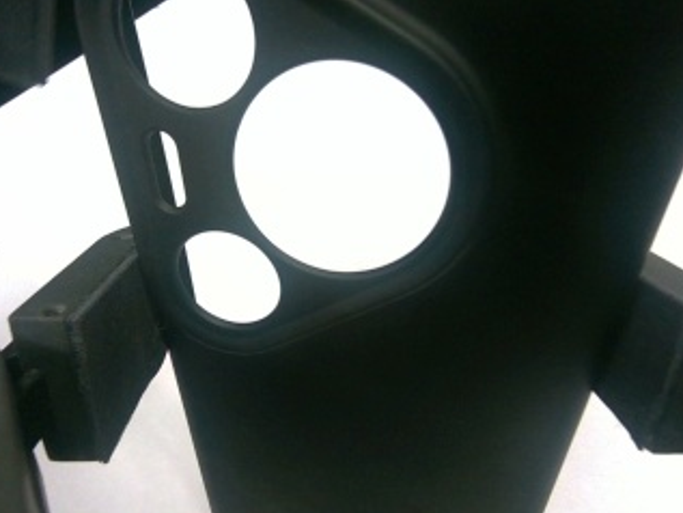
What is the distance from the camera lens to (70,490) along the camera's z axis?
0.19 meters

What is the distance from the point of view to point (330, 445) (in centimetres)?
8.6

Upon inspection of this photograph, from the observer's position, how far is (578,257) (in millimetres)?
70

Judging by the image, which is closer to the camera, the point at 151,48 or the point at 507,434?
the point at 507,434

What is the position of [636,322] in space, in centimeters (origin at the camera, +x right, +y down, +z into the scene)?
(4.7, 1.0, 7.6)

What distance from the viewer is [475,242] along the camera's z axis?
2.64 inches

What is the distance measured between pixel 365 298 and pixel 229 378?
2.8cm

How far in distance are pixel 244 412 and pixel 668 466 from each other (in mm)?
158

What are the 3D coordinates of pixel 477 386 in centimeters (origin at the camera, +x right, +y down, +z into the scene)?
(2.3, 2.2, 8.0)

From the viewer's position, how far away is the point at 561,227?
67 mm

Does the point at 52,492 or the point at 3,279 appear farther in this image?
the point at 3,279

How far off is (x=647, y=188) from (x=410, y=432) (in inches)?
2.12

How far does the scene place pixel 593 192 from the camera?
0.211ft

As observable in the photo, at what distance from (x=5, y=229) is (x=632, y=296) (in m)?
0.33

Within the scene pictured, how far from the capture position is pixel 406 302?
7.2cm

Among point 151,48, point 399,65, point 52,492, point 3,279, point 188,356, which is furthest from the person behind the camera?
point 151,48

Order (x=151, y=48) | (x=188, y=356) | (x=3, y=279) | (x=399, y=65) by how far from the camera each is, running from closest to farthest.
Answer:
(x=399, y=65), (x=188, y=356), (x=3, y=279), (x=151, y=48)

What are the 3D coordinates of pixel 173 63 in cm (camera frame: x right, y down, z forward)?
(-13.4, -15.3, 36.5)

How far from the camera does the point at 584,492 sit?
162 millimetres

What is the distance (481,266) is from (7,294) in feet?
0.91

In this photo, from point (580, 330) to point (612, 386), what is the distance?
13 millimetres

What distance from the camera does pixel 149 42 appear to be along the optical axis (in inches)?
15.45

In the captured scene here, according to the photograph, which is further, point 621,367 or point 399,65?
point 621,367
